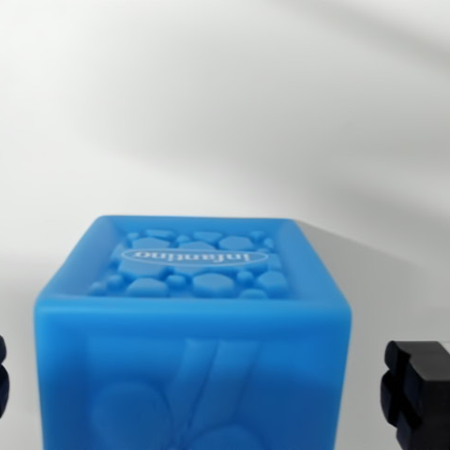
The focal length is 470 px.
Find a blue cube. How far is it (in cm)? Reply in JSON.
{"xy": [192, 333], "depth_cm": 7.9}
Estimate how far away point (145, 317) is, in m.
0.079
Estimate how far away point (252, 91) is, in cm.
11.6
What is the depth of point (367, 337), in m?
0.135
